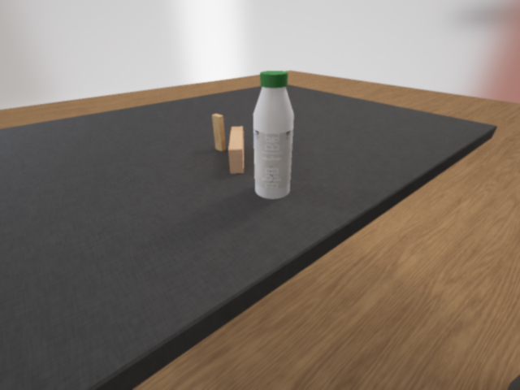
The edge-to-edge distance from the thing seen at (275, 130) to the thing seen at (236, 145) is 4.0 centimeters.
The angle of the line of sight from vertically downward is 57°.
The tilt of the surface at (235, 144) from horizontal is 0°.
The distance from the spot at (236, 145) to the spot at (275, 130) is 11.4 centimeters.
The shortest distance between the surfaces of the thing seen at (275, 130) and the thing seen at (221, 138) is 13.4 centimeters.
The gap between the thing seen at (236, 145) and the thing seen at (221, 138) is 1.2 centimeters.
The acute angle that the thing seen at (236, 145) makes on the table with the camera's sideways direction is 87°.
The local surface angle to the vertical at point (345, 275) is 90°.
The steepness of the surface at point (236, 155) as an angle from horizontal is 90°.
